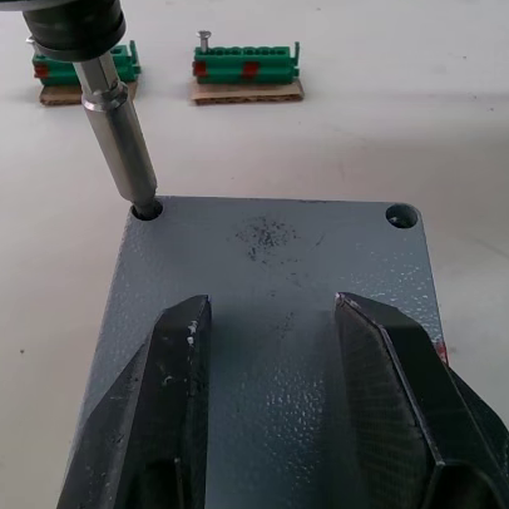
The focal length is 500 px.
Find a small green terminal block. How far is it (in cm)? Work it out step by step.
Pixel: (216, 64)
Edge pixels: (194, 57), (299, 57)
Size in pixels = 299 - 194 = 105 px
Actual size ≈ 4.8 cm
Distance from the camera = focal length · actual size / size in pixels = 500 · 4.8 / 105 = 22.9 cm
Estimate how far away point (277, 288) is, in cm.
10.8
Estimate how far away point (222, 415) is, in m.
0.093
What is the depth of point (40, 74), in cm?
22.7
